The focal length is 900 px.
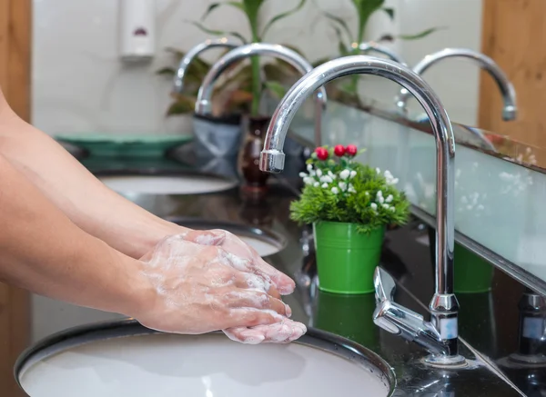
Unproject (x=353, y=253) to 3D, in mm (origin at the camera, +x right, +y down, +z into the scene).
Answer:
(123, 83, 1370)

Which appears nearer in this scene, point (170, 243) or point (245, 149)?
point (170, 243)

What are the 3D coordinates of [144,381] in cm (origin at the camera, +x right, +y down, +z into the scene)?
(-18, 26, 126)

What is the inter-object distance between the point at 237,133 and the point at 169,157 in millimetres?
242

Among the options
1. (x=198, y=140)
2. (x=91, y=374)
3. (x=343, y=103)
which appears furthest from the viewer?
(x=198, y=140)

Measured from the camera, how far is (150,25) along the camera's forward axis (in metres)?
3.06

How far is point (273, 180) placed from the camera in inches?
102

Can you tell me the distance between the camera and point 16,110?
2682mm

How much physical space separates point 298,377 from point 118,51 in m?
2.12

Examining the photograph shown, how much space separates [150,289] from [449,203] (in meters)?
0.37

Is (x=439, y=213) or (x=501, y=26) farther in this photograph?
(x=501, y=26)

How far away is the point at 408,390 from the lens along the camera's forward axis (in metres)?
1.02

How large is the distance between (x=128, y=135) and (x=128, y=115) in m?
0.14

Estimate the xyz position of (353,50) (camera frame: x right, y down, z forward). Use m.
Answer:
(0.20, -0.37, 2.24)

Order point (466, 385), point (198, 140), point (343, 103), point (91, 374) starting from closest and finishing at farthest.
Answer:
point (466, 385)
point (91, 374)
point (343, 103)
point (198, 140)

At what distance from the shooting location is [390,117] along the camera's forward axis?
1.69 m

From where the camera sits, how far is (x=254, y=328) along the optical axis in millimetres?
1082

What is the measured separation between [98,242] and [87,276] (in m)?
0.05

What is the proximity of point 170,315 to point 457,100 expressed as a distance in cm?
67

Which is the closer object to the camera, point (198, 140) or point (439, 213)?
point (439, 213)

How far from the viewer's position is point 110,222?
1.30m

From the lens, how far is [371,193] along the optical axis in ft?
4.46

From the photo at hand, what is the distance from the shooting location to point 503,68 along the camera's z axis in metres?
1.34
